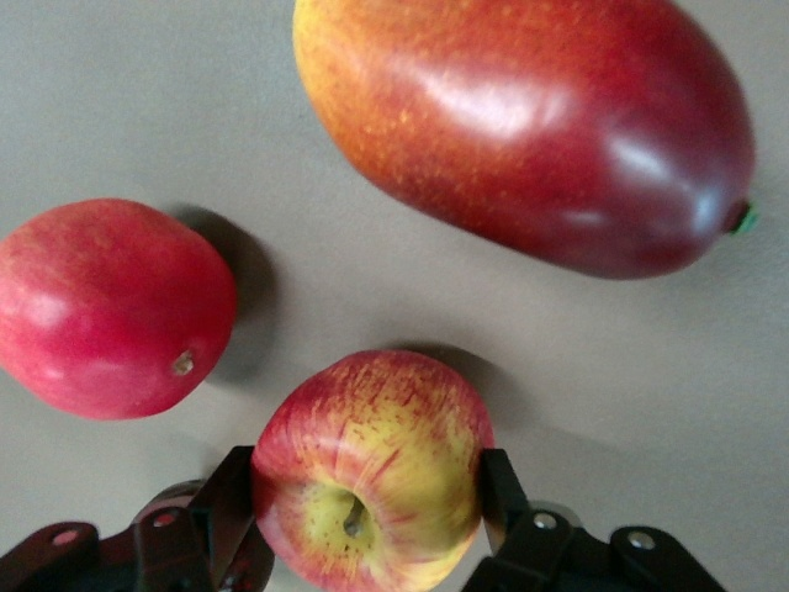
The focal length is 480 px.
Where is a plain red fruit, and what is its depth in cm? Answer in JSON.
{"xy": [112, 310], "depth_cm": 13.8}
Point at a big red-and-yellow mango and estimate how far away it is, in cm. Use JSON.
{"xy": [530, 123], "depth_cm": 9.6}
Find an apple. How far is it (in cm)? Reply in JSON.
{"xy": [371, 469], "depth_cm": 12.2}
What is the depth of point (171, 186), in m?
0.194
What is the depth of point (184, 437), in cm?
23.0
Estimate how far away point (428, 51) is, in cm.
10.1
